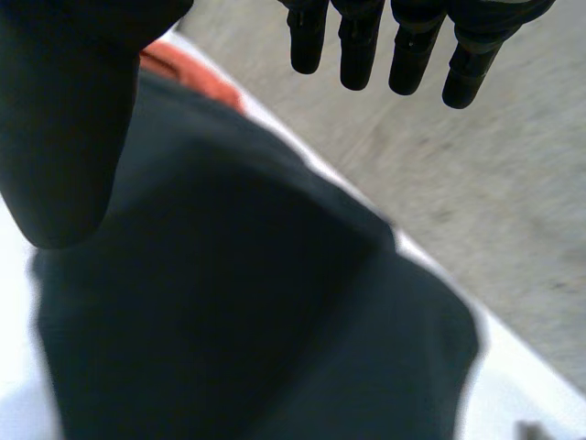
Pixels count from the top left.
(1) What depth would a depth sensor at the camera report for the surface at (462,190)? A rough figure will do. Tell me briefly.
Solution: Depth: 62 cm.
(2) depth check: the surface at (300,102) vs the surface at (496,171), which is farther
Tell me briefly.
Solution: The surface at (300,102) lies farther out.
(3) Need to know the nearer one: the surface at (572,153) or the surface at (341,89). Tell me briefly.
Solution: It looks like the surface at (572,153) is nearer.
